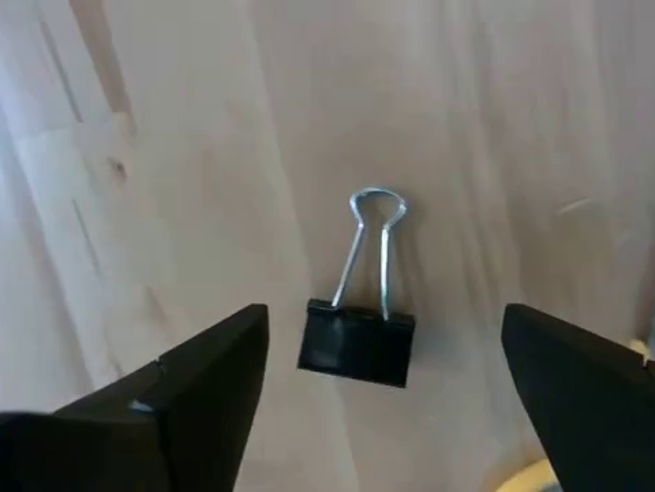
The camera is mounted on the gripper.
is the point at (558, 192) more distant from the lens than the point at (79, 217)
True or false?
false
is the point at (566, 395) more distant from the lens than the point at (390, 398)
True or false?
false
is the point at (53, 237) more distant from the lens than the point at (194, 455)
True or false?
true
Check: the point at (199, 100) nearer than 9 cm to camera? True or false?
false
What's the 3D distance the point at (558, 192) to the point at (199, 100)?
About 10.7 cm, straight-line.
